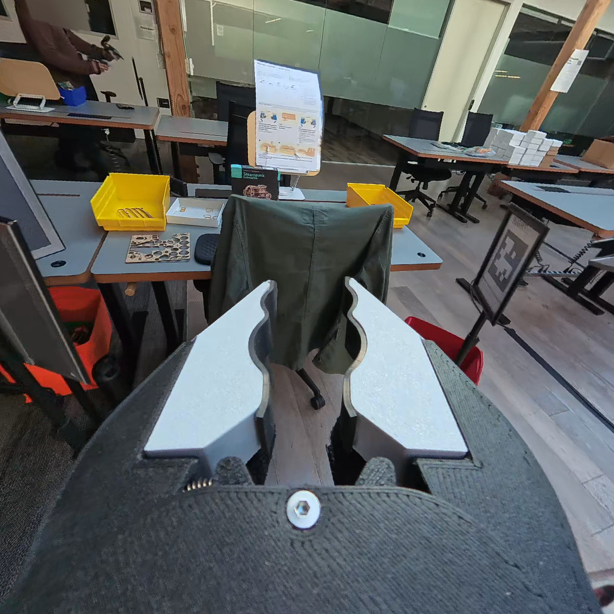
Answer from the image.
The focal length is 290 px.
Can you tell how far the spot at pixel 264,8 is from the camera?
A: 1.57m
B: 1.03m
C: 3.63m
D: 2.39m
C
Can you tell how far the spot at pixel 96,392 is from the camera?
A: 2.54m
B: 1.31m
B
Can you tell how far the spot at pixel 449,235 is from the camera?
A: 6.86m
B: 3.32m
B
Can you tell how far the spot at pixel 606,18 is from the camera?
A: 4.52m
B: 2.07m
A
